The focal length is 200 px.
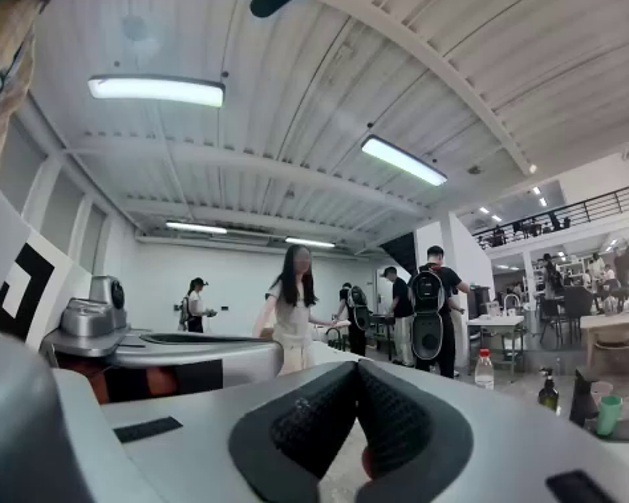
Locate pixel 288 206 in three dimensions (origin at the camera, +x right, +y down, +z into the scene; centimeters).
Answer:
(-50.6, -86.1, 385.0)

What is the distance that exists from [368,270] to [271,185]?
3.611 m

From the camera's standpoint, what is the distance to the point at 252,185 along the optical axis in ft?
10.707

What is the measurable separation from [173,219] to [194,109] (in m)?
2.982

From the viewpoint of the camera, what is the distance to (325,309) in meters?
5.022

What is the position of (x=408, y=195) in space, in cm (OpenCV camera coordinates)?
(161.3, -100.8, 319.2)

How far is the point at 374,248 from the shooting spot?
5.215m

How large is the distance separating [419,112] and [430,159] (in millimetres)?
828

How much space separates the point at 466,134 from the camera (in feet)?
5.687

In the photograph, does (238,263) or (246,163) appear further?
(238,263)

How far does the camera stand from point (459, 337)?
8.150 ft

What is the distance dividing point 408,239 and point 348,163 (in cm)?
279.5

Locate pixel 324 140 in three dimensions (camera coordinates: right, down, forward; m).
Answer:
(0.079, -1.327, 2.232)

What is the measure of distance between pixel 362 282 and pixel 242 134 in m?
4.542

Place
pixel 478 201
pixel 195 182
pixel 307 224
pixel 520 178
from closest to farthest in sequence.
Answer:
pixel 520 178 < pixel 478 201 < pixel 195 182 < pixel 307 224

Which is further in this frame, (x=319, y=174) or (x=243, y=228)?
(x=243, y=228)

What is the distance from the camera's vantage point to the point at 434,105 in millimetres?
1518

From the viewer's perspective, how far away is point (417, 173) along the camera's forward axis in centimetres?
209.8

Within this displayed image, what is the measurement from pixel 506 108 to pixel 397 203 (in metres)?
2.161

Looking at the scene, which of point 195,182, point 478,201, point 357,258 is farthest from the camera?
point 357,258

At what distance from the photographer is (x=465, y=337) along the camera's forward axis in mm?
2405

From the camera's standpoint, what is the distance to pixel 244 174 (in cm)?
301.7
